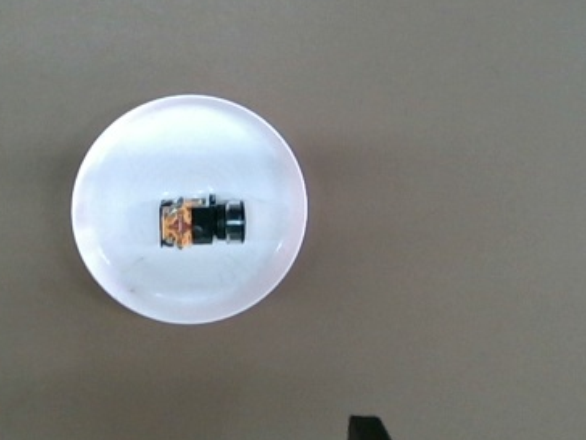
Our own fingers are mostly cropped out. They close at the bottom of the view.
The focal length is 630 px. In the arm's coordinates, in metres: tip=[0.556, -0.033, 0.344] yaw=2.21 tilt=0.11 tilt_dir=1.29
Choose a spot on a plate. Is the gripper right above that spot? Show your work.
Plate: at (195, 149)
Spot straight below the gripper: (166, 193)
Gap right in the image ≈ 0.024 m
Gap up in the image ≈ 0.036 m
Image right, in the arm's axes = (cos(yaw), sin(yaw)) = (cos(2.21), sin(2.21)) = (-0.597, 0.803)
Image up, in the arm's axes = (-sin(yaw), cos(yaw)) = (-0.803, -0.597)
Move = gap right × image right + gap up × image up = 0.024 × (-0.597, 0.803) + 0.036 × (-0.803, -0.597) = (-0.043, -0.002) m
Target = tip + move = (0.556, -0.033) + (-0.043, -0.002) = (0.513, -0.035) m
Distance to move = √((-0.043)² + (-0.002)²) = 0.043 m
Lined up (within 0.02 m)? 0.043 ≥ 0.02, so no
